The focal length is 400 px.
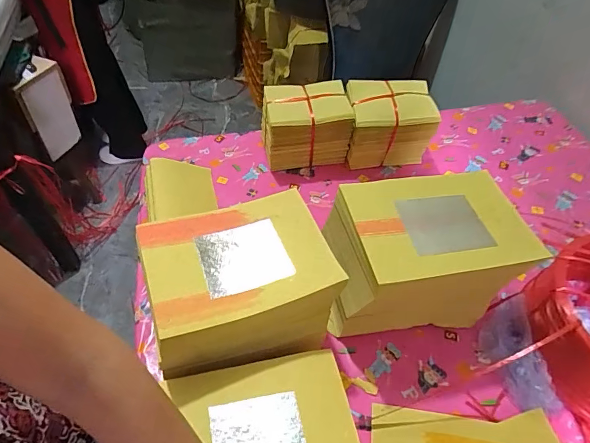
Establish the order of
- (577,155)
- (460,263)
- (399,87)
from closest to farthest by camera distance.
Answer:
(460,263), (399,87), (577,155)

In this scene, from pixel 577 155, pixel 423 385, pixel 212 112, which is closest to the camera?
pixel 423 385

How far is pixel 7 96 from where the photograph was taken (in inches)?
46.59

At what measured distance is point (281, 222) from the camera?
0.55m

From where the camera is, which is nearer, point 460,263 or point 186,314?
point 186,314

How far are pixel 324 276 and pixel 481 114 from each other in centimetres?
71.5

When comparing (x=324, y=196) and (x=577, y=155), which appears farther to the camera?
(x=577, y=155)

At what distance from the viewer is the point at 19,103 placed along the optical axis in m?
1.23

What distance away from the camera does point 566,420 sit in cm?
56.7

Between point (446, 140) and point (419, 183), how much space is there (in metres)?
0.40

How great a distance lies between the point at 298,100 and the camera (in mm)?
780

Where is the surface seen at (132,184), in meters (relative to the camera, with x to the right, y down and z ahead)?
(-0.762, -0.175, 1.813)

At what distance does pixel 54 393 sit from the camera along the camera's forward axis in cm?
26.1

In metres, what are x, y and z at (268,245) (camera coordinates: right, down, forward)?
(-0.035, 0.031, 0.516)

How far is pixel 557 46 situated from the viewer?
4.376 ft

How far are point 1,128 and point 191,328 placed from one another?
128.5 centimetres

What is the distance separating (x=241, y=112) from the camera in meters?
2.10

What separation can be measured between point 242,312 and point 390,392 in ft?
0.87

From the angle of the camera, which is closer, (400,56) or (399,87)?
(399,87)

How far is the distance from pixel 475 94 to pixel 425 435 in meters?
1.36

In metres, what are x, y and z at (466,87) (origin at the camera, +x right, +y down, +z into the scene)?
(0.635, -0.499, 1.542)

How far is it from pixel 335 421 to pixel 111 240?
137.3cm

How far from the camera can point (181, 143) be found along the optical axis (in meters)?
0.87
